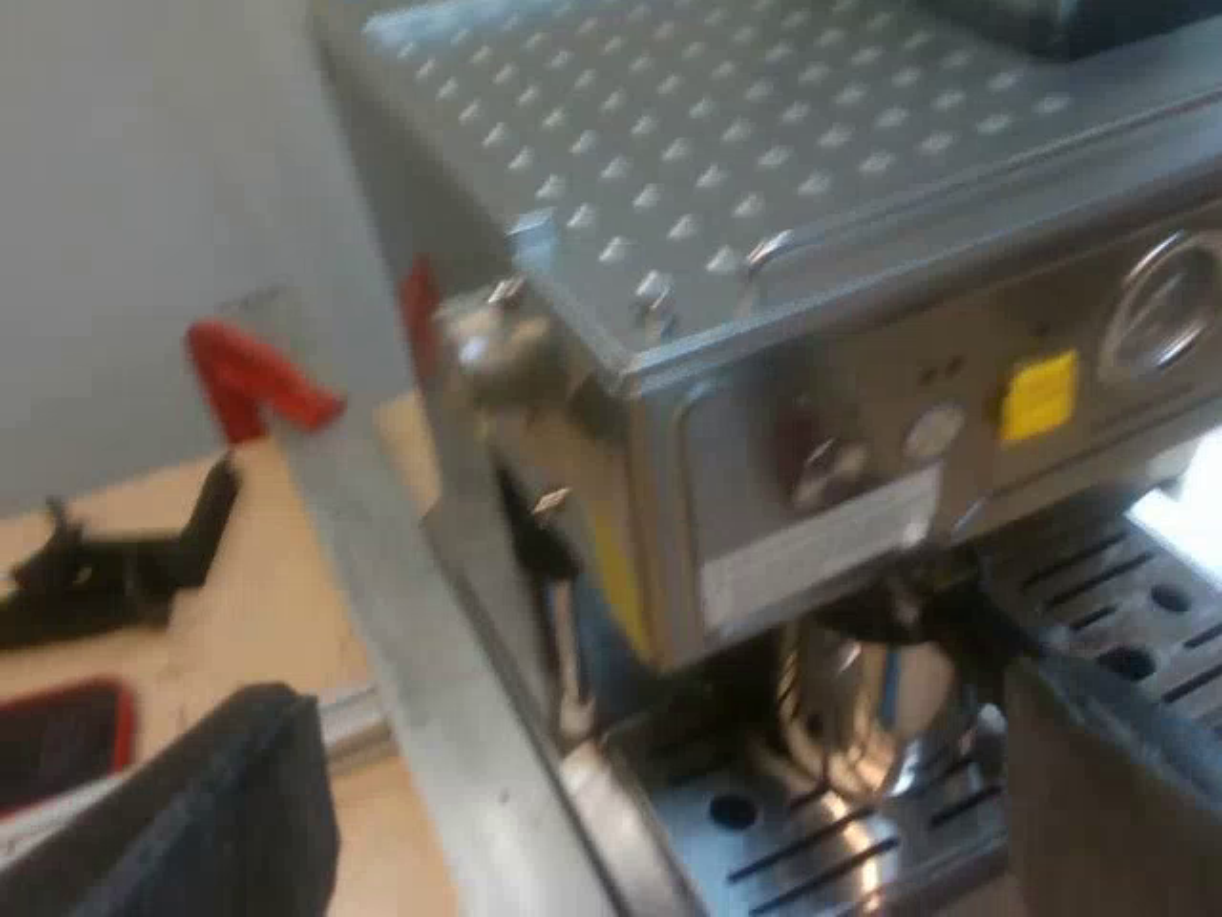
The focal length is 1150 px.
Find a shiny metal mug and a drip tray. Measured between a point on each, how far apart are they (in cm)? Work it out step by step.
Shiny metal mug: pixel (875, 715), depth ≈ 42.9 cm
Drip tray: pixel (766, 845), depth ≈ 44.1 cm
Gap across the image ≈ 6.5 cm
Depth gap = 44.1 - 42.9 = 1.2 cm
Straight-line distance = sqrt(gap across the image^2 + depth gap^2) = sqrt(6.5^2 + 1.2^2) = 6.6 cm
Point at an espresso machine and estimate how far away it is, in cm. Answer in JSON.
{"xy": [812, 306], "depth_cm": 24.1}
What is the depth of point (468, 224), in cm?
30.7
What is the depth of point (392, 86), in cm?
35.4
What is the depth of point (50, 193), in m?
0.623
